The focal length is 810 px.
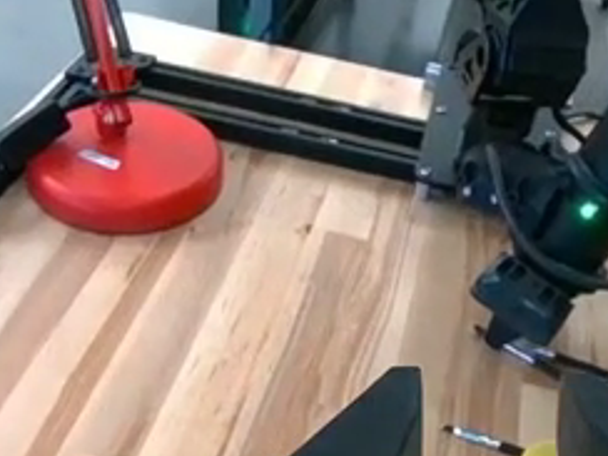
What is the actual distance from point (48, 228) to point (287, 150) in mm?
211

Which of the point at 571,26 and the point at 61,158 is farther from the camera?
the point at 61,158

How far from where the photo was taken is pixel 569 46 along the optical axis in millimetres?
593

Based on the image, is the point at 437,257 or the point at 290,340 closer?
the point at 290,340

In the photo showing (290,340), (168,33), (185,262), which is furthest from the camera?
(168,33)

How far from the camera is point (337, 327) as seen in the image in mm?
567

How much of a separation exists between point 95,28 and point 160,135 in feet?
0.316

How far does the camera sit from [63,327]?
551mm

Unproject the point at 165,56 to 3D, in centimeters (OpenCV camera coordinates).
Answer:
(-12.9, -16.5, 82.0)

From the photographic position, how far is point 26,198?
25.58 inches

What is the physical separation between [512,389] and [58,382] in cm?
29.2

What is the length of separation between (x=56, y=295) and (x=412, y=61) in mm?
2041

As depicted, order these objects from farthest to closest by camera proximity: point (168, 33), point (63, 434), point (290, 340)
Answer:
point (168, 33) > point (290, 340) > point (63, 434)

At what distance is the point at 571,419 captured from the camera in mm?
92

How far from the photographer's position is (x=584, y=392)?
0.092 meters

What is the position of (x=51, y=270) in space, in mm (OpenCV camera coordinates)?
(-173, 31, 592)

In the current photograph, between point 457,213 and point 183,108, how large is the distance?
256mm

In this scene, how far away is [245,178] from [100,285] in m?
0.165

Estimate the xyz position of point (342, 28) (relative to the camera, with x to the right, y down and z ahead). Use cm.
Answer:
(13.1, -62.3, 258.4)

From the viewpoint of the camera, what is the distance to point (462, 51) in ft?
2.286

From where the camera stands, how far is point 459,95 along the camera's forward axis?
0.767 metres

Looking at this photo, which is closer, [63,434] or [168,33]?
[63,434]

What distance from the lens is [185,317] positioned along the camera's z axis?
1.858 feet
